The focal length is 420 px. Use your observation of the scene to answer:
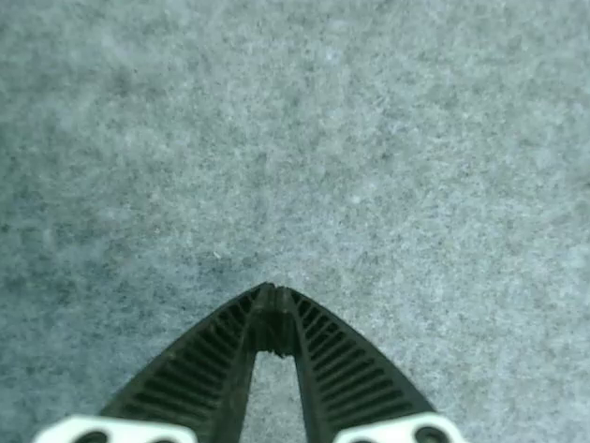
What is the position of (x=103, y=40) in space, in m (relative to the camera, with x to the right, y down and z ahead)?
(-0.062, -0.059, 0.139)

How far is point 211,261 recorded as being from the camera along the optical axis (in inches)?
5.39

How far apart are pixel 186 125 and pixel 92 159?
0.103 ft

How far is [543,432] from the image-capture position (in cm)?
14.1

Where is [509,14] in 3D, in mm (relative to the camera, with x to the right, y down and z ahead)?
(78, -76, 152)

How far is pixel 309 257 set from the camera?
0.456ft

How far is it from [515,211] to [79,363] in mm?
152

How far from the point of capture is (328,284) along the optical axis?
0.14m

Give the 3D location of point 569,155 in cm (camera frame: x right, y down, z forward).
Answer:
(9.9, -2.4, 15.0)

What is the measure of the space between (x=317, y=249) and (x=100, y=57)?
94 mm

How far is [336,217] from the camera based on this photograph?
14.1 centimetres

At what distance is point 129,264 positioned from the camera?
135 mm

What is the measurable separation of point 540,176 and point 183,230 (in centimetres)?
12.6

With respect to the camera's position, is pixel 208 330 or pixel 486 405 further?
pixel 486 405

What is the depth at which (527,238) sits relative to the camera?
147 millimetres

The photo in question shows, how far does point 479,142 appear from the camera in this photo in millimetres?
148

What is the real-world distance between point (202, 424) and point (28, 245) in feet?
0.30

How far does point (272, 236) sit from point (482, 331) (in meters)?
0.08

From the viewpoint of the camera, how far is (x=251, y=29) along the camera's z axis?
0.14 m

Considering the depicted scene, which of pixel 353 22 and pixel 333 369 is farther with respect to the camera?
pixel 353 22
